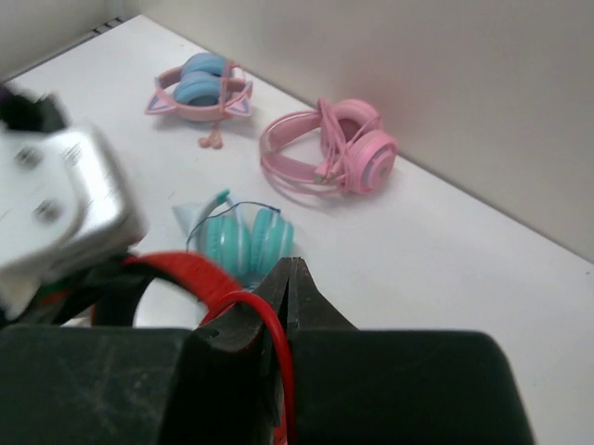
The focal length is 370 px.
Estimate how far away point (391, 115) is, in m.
0.63
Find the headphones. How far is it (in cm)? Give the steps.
Pixel: (359, 153)
Edges: (260, 146), (396, 146)
Size in pixels = 396 - 260 = 136 px
Real size ~ 21.5 cm
Distance = focal length * real size / size in pixels = 370 * 21.5 / 136 = 58.5 cm
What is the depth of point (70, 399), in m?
0.03
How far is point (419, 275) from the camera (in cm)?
55.5
